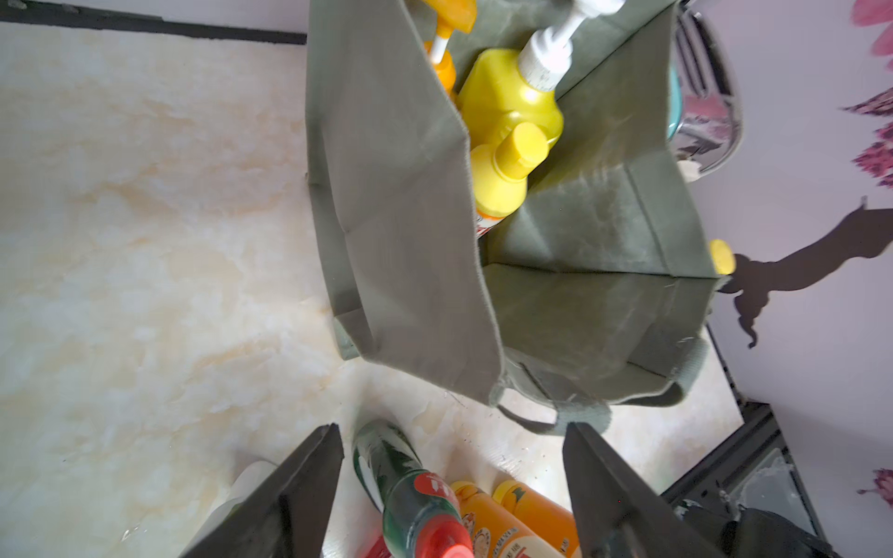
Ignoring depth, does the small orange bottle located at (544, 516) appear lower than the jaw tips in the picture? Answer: Yes
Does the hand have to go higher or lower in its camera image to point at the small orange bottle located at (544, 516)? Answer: Down
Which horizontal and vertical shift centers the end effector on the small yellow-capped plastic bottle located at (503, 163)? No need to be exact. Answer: 4 cm to the right, then 5 cm up
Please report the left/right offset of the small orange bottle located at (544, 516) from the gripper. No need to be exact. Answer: 9 cm to the right
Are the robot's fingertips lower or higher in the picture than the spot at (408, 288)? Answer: Lower
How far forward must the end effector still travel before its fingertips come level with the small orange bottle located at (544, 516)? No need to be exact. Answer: 10 cm
